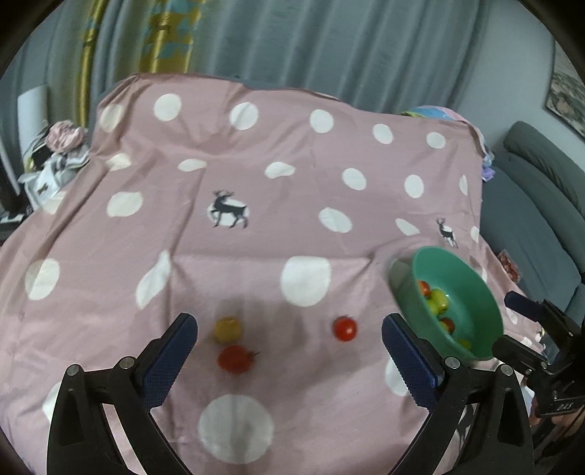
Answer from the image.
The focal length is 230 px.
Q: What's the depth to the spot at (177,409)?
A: 0.14 m
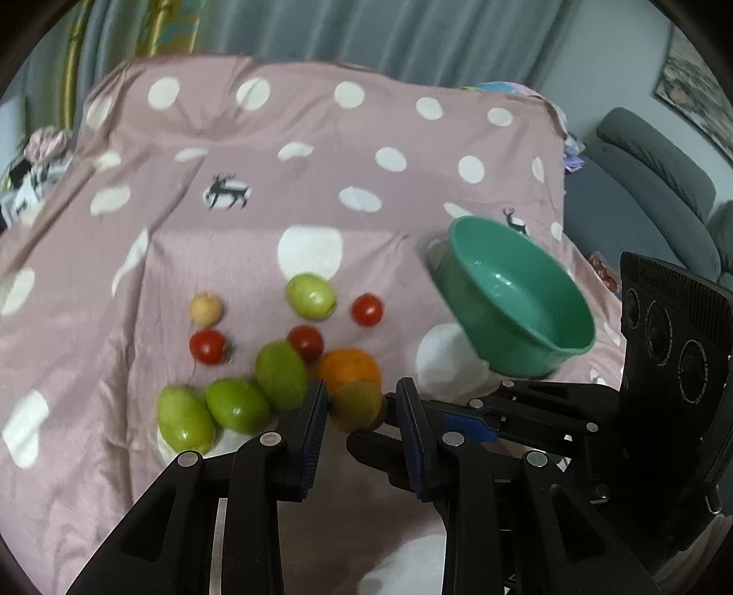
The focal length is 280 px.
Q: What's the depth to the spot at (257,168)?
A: 0.39 m
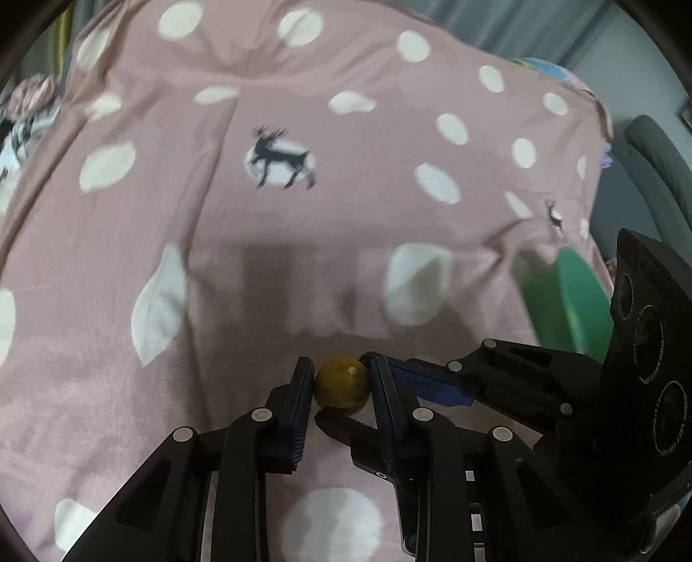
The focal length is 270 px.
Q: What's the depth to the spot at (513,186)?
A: 0.41 m
